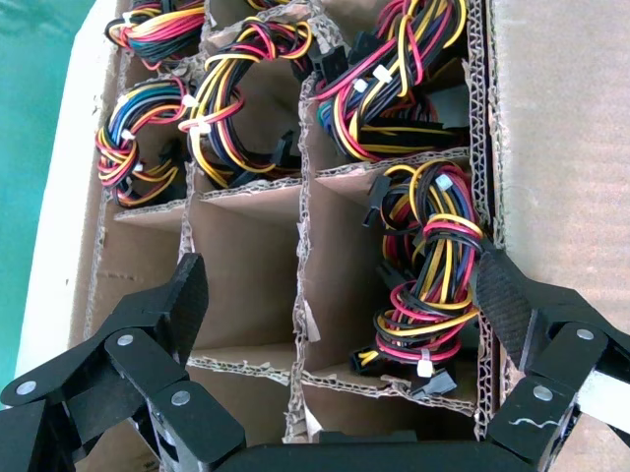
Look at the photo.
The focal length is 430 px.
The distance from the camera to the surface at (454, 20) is 18.2 cm.
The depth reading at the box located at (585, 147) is 15.0 cm.
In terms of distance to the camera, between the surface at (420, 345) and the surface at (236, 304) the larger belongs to the surface at (236, 304).
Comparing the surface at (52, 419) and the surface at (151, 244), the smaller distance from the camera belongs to the surface at (52, 419).
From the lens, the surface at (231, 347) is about 26.4 cm away.
